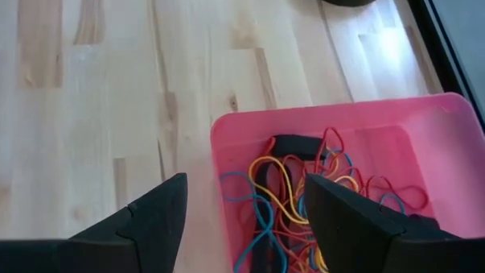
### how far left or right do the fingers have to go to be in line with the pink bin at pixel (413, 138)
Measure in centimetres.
21.2 to the right

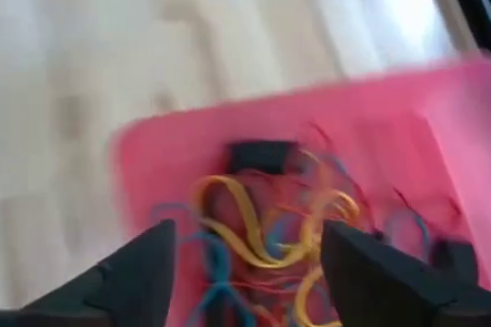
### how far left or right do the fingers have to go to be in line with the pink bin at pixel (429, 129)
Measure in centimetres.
15.9 to the right

